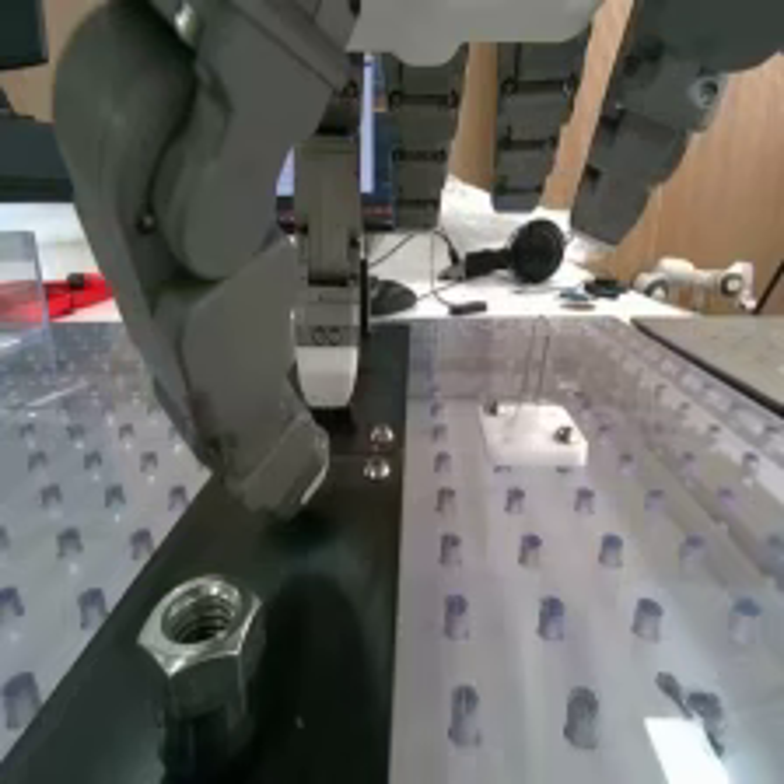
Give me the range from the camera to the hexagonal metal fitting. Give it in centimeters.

7.8 centimetres.

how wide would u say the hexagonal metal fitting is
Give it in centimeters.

1.8 centimetres.

